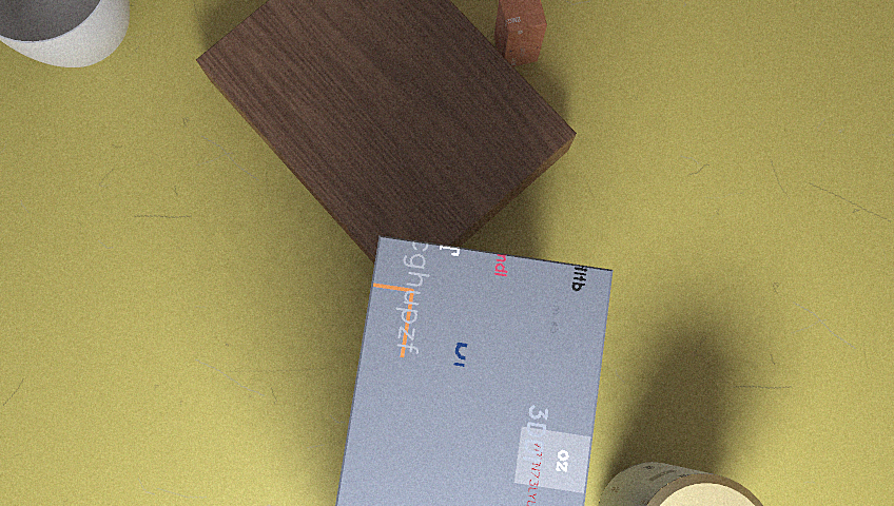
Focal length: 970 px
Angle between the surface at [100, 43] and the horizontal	82 degrees
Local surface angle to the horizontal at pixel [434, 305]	0 degrees
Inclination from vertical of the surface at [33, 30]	90 degrees
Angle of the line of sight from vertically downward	9 degrees
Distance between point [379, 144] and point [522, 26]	0.106 m
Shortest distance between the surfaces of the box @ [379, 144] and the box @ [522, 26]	0.005 m
